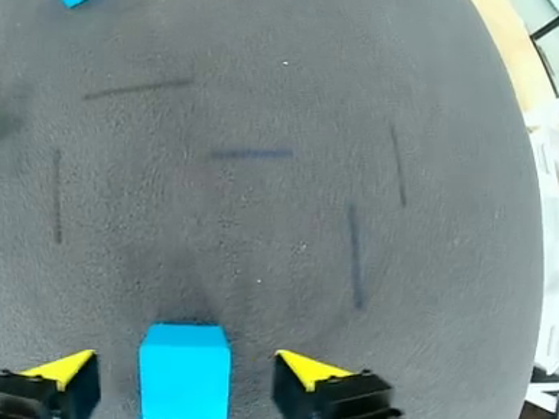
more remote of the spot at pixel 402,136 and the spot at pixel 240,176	the spot at pixel 402,136
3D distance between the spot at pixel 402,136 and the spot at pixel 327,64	5 cm
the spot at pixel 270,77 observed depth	14 cm
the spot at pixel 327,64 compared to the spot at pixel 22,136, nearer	the spot at pixel 22,136
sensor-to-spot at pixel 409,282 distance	14 cm
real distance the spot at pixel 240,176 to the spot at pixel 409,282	10 cm
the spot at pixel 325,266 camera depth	13 cm
